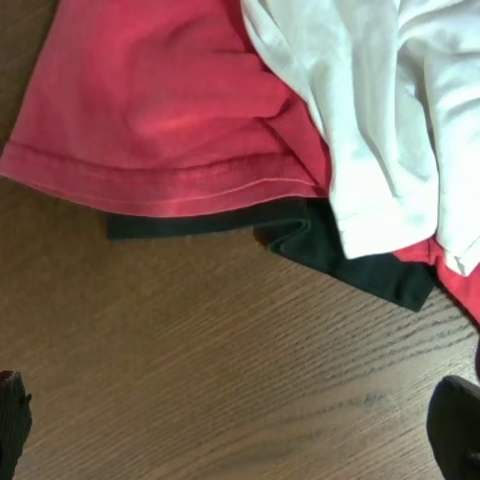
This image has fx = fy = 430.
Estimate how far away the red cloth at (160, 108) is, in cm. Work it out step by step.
Real size ≈ 13.0 cm
Opposite edges: (22, 108), (306, 108)
Size in pixels = 306 - 22 = 284 px
Distance from the camera = focal length × real size / size in pixels = 430 × 13.0 / 284 = 19.7 cm
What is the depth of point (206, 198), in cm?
19.6
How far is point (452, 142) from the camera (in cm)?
17.3
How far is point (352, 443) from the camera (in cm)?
21.2
